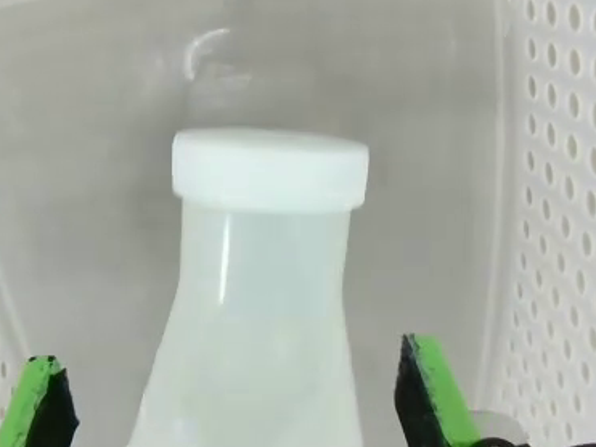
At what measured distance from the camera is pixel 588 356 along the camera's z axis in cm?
15.5

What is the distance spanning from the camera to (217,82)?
0.578 feet

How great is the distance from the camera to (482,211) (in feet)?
0.661

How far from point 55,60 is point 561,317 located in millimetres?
178

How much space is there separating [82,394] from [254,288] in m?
0.118

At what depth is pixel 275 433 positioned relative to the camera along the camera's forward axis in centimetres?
15.2

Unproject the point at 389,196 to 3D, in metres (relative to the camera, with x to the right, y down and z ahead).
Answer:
(0.031, -0.009, 0.197)

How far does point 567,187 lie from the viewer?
0.522ft

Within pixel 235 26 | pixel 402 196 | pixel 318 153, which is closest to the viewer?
pixel 318 153

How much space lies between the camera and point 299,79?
17.9 cm

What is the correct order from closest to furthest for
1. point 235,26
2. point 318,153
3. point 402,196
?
point 318,153, point 235,26, point 402,196

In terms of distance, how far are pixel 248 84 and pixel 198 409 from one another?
9.8cm

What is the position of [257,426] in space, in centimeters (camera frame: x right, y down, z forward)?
(-1.0, 5.5, 15.1)

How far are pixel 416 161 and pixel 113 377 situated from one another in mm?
140

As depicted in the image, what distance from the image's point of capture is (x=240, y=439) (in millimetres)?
151

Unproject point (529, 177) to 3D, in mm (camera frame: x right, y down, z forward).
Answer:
(77, -15, 184)

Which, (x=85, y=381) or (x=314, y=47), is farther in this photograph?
(x=85, y=381)

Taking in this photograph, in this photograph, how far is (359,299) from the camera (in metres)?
0.212

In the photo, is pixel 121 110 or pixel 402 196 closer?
pixel 121 110

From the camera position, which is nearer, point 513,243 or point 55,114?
point 55,114

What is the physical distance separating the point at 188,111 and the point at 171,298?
0.068m

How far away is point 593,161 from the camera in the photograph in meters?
0.144
